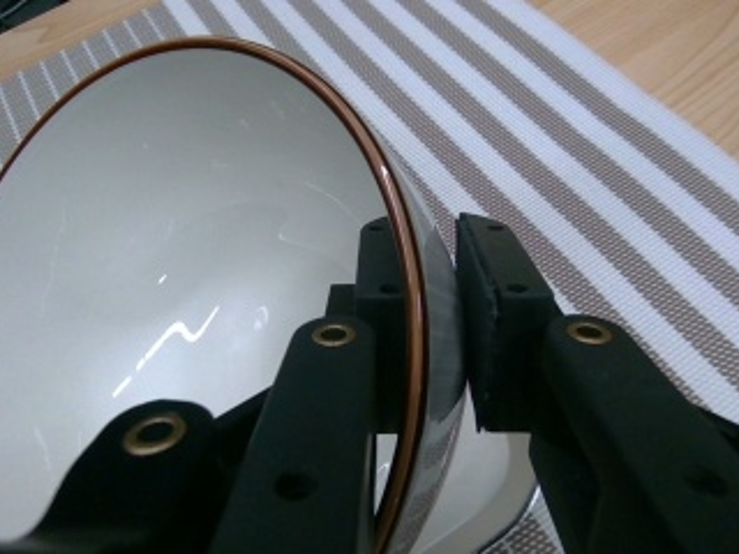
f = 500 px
how far behind the bowl at <167, 266>, depth-wise, is point <712, 38>? Report lengths in mm.
38
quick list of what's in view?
Gripper fingers, brown-rimmed white bowl, another white dish, striped mat, wooden surface
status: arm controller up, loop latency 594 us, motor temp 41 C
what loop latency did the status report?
The reported loop latency is 594 us.
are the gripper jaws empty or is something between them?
Something is between them: the side of a white bowl with a brown rim.
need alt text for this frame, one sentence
Black gripper fingers on either side of a white bowl's brown rim, above a striped mat on a wooden surface.
Tell which is farther away: point <513, 446> or point <35, 88>.
point <35, 88>
